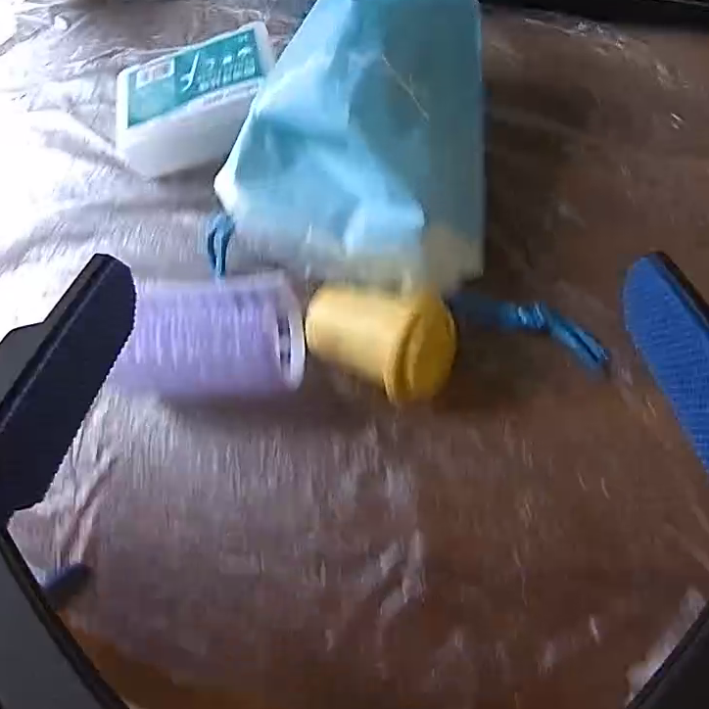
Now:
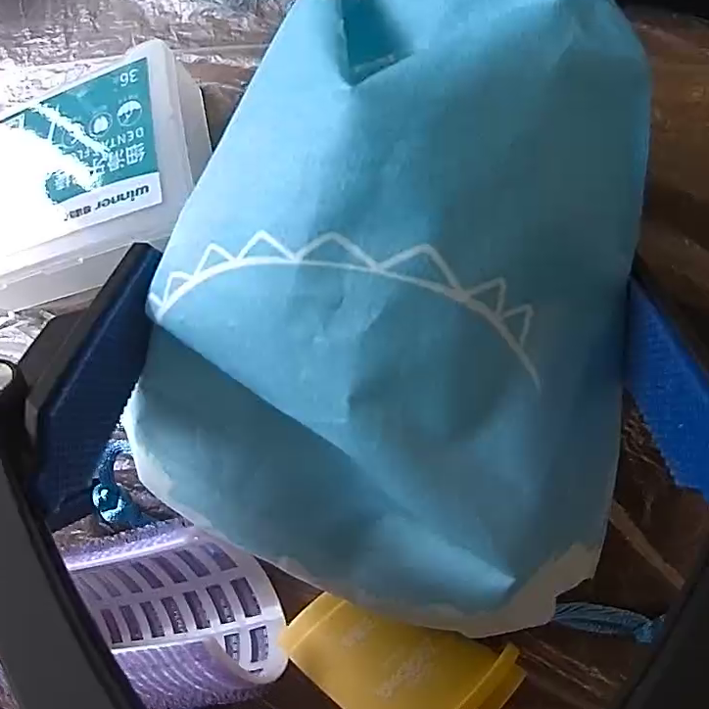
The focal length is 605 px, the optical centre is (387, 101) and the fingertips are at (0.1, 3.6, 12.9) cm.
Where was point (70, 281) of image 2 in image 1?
[199, 143]
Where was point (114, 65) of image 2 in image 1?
[232, 33]
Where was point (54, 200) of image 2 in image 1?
[199, 95]
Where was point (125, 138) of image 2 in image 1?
[243, 64]
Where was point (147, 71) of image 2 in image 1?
[254, 35]
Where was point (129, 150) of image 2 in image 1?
[246, 69]
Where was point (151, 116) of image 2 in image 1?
[258, 53]
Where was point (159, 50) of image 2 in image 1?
[260, 25]
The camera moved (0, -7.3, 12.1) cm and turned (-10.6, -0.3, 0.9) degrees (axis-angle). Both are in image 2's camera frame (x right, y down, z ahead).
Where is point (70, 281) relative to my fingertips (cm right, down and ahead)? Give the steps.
Match in image 1: (199, 143)
Lens distortion: too large to triangulate
Depth ≈ 13.6 cm
Right of the camera ≈ -8.2 cm
Down from the camera ≈ 4.7 cm
Offset = (right, down, depth) − fingertips = (-8.2, 4.7, 13.6) − (0.1, 3.6, 12.9) = (-8.3, 1.1, 0.7) cm
Between the fingers? no
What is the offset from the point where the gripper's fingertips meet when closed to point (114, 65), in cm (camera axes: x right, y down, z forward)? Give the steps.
Match in image 1: (232, 33)
Lens distortion: significant, but it mostly cancels in the depth
Corrected for the turn = (232, 33) rotated by (10.6, 0.3, -0.9) degrees = (227, -81)
Parallax in y = -81 − 65 = -146 px
Pixels from centre = -81 − 101 = -182 px
Depth = (focal length × move down − pixels from centre × move ahead) / parallax = (605 × (-7.3) − (-182) × 12.1) / (-146) = (-4416.5 − (-2202.2)) / (-146) = -2214.3 / (-146) = 15.2 cm
Right of the camera ≈ -7.4 cm
Down from the camera ≈ -1.0 cm
Offset = (right, down, depth) − fingertips = (-7.4, -1.0, 15.2) − (0.1, 3.6, 12.9) = (-7.5, -4.6, 2.3) cm
Between the fingers? no
